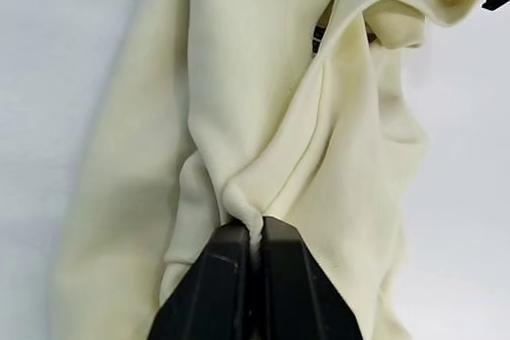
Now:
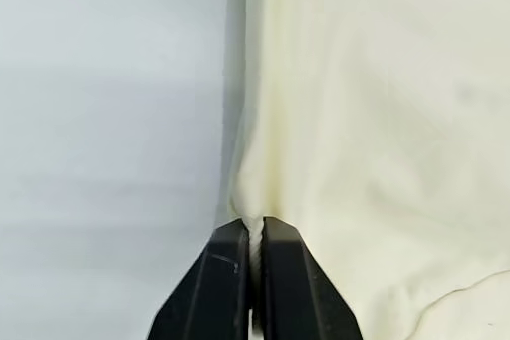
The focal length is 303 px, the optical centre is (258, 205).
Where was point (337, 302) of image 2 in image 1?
on the gripper
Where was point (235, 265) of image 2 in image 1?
on the gripper
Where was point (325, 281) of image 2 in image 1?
on the gripper
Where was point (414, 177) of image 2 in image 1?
hidden
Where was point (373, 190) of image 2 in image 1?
hidden
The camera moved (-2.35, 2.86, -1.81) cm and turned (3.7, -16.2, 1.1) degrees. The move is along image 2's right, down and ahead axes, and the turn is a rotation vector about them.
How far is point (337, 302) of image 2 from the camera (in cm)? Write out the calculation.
Same point in image 1: it moves with the camera, so can't triangulate
Depth ≈ 6.4 cm
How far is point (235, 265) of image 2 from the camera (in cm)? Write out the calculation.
Same point in image 1: it moves with the camera, so can't triangulate
Depth ≈ 6.8 cm
